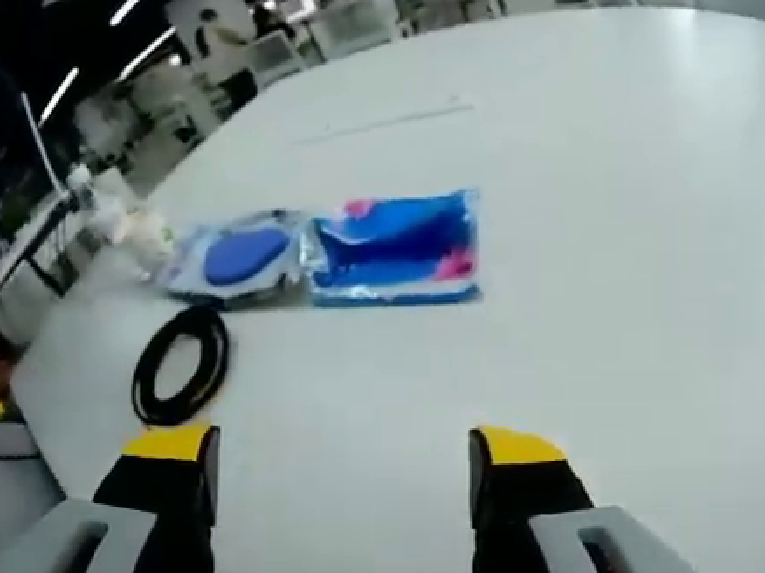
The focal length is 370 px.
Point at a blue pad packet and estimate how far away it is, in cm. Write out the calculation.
Pixel: (385, 250)
Opposite edges: (302, 252), (475, 246)
Span in pixels = sqrt((475 - 302)^2 + (252 - 246)^2) = 173 px
Actual span ≈ 13.0 cm
Distance from the camera = focal length * actual span / span in pixels = 370 * 13.0 / 173 = 27.8 cm
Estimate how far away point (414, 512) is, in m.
0.141
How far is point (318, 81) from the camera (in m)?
0.888
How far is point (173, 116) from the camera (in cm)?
413.6
